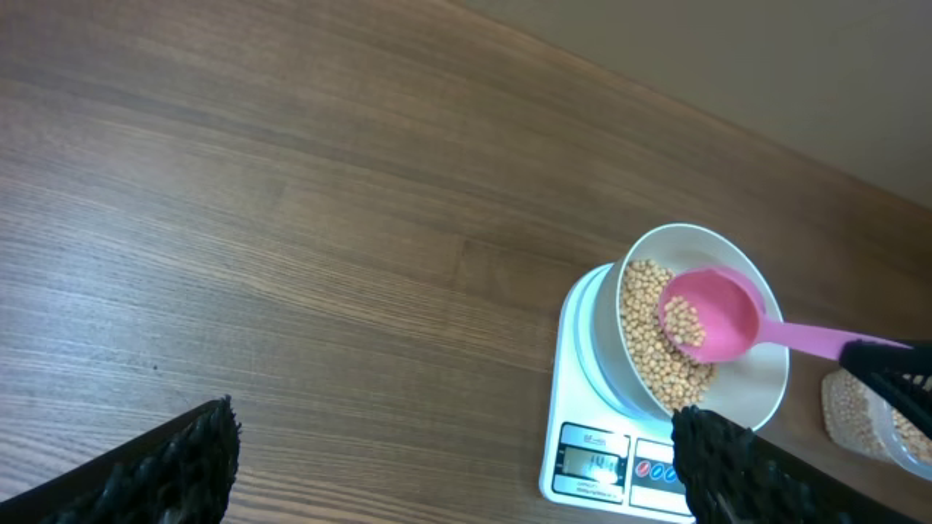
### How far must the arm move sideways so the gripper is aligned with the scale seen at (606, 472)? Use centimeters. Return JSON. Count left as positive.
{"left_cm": -11.5}

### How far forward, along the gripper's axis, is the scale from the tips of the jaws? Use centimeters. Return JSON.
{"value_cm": 20.1}

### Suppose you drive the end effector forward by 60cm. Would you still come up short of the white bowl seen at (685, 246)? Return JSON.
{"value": false}

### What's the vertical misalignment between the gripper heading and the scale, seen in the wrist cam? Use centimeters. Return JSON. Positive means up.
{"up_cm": -25.3}

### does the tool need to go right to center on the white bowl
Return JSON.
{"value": true}

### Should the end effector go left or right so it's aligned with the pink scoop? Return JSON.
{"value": "right"}

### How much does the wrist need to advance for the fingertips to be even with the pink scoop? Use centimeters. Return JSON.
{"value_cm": 24.9}

